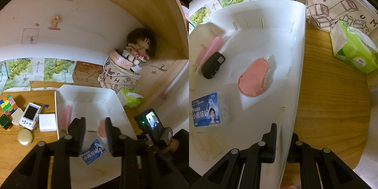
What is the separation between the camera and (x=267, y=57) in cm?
15.3

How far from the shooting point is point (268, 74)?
146 millimetres

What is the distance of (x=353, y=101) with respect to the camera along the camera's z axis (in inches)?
5.74

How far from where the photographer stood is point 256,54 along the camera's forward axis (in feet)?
0.506

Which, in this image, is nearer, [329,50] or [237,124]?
[237,124]

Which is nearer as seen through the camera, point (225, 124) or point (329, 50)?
point (225, 124)

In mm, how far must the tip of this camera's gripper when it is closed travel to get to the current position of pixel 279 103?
34

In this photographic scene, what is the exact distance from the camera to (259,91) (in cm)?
13.4

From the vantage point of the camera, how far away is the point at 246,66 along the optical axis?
147mm

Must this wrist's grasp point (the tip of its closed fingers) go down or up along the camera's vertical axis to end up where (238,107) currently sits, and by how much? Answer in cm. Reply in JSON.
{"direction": "up", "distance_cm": 2.8}

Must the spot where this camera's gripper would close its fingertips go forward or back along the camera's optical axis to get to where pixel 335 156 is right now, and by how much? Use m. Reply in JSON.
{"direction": "back", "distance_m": 0.074}

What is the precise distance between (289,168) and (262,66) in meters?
0.184

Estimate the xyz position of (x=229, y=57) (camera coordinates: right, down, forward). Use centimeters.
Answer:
(-11.0, -8.1, 15.2)

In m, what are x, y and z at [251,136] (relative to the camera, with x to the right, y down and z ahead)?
(-0.049, 0.065, 0.122)

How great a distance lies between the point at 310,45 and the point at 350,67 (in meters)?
0.105

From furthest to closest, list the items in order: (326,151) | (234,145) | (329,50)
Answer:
(329,50)
(234,145)
(326,151)

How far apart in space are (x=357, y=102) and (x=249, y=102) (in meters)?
0.214

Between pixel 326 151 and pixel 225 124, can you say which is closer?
pixel 326 151

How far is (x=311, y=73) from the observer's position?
15.1cm

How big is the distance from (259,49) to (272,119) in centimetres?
13.3

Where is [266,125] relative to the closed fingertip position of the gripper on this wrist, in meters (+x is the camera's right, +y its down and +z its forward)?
(-0.022, -0.001, 0.000)

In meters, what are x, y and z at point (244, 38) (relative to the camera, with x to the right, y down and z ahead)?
(-0.086, -0.129, 0.162)

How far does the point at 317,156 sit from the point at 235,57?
0.201 m

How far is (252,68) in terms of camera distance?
0.139m

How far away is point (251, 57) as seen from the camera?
0.153 meters

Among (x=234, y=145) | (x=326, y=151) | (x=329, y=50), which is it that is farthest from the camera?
(x=329, y=50)

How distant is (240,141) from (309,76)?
160 mm
